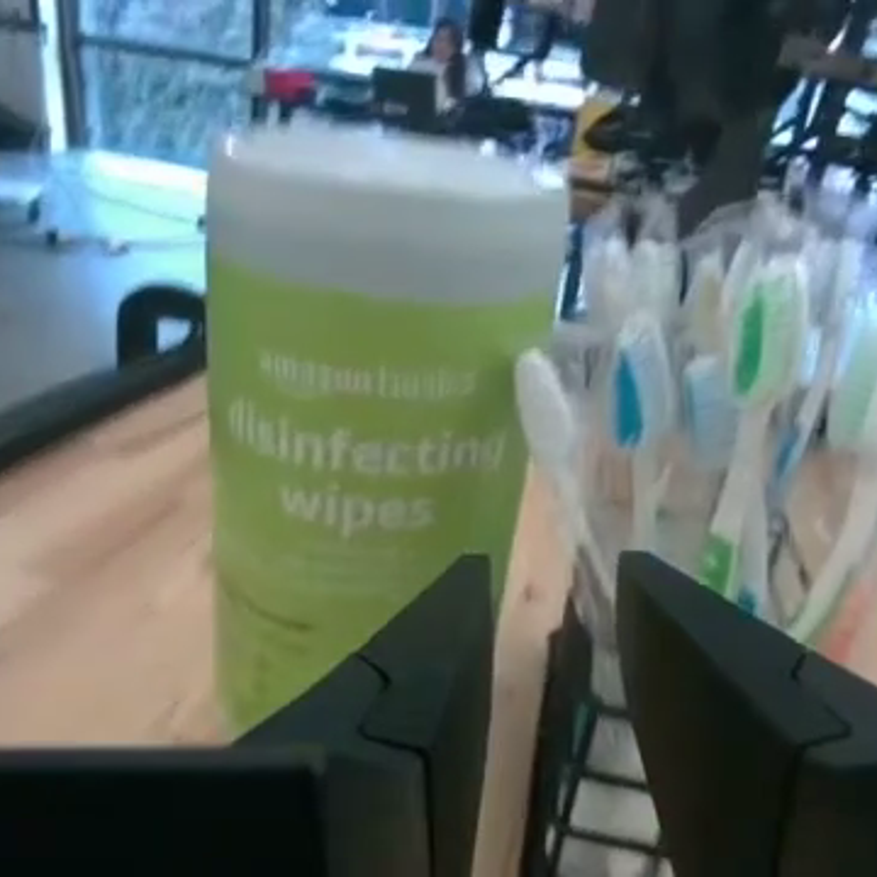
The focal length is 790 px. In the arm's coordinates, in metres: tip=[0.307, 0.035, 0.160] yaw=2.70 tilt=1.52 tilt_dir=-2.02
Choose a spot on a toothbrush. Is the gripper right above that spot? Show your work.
Toothbrush: pixel (644, 390)
Going straight down, the gripper lands: below the image
Gap right in the image ≈ 0.025 m
Gap up in the image ≈ 0.080 m
Image right, in the arm's axes = (cos(yaw), sin(yaw)) = (cos(2.70), sin(2.70)) = (-0.904, 0.427)
Image up, in the arm's axes = (-sin(yaw), cos(yaw)) = (-0.427, -0.904)
Move = gap right × image right + gap up × image up = 0.025 × (-0.904, 0.427) + 0.080 × (-0.427, -0.904) = (-0.057, -0.062) m
Goal = tip + move = (0.307, 0.035) + (-0.057, -0.062) = (0.250, -0.027) m
Length of the move = √((-0.057)² + (-0.062)²) = 0.084 m
Lined up (within 0.02 m)? 0.084 ≥ 0.02, so no
